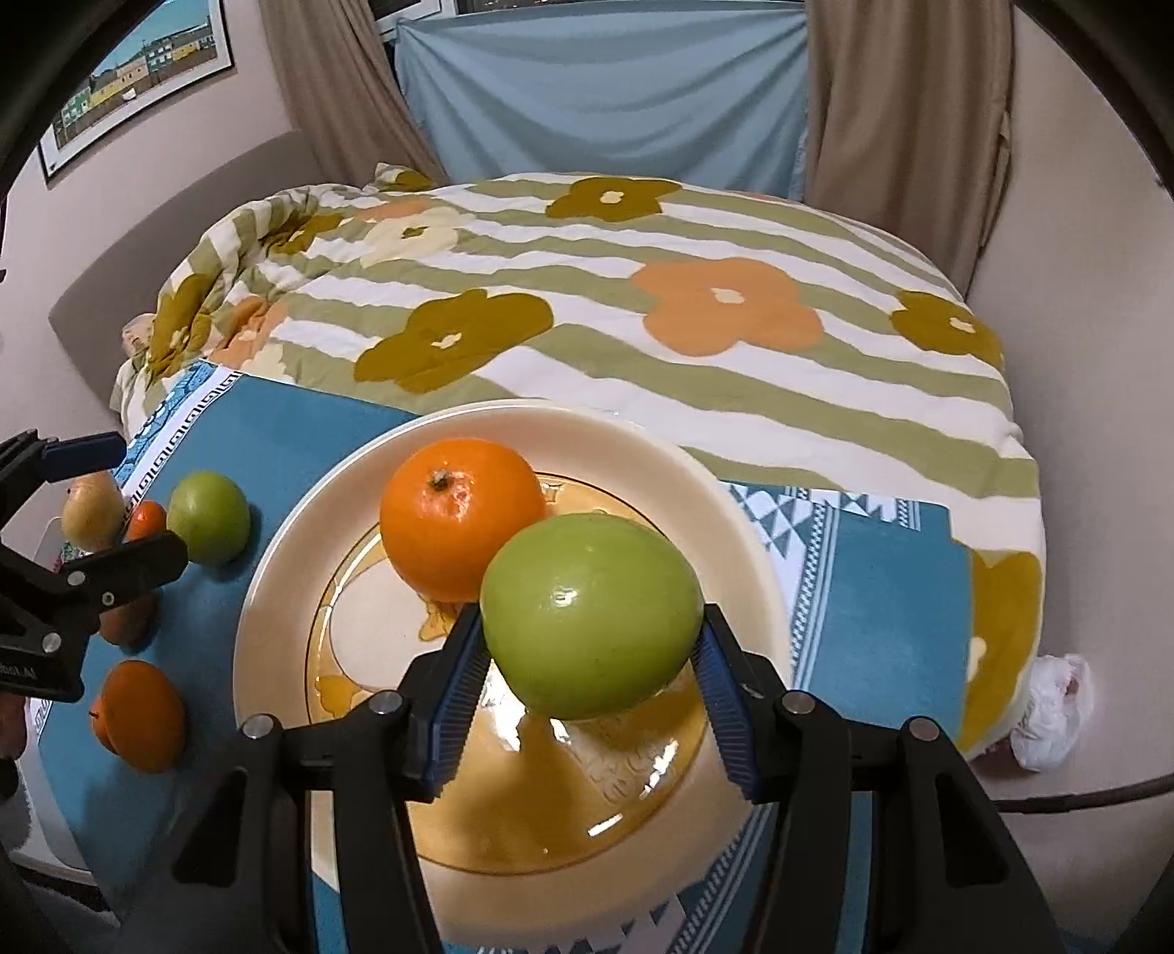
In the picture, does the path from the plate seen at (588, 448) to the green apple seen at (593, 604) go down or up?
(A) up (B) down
(B) down

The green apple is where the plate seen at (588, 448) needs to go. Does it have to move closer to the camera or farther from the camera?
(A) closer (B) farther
(A) closer

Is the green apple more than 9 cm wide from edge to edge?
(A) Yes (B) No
(B) No

